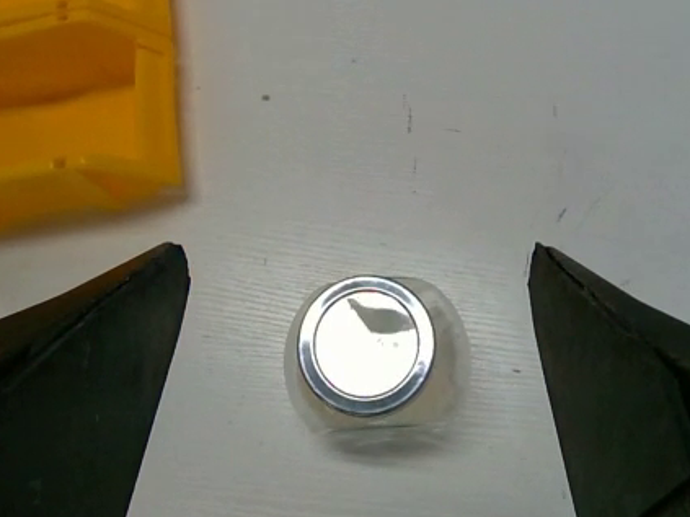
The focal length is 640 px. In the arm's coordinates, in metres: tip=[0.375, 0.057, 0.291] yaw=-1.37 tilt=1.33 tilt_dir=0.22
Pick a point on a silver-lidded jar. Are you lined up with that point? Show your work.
Silver-lidded jar: pixel (377, 351)
Going straight down, the gripper lands at: (399, 375)
Error right in the picture ~ -0.011 m
Error up in the picture ~ 0.012 m
Picture right, in the arm's axes = (cos(yaw), sin(yaw)) = (cos(-1.37), sin(-1.37)) = (0.199, -0.980)
Picture up, in the arm's axes = (-sin(yaw), cos(yaw)) = (0.980, 0.199)
Move = error right * picture right + error up * picture up = -0.011 * (0.199, -0.980) + 0.012 * (0.980, 0.199) = (0.010, 0.013) m
Goal = tip + move = (0.375, 0.057) + (0.010, 0.013) = (0.385, 0.070) m
Length of the move = sqrt(0.010**2 + 0.013**2) = 0.016 m
Lined up (within 0.02 m)? 0.016 < 0.02, so yes
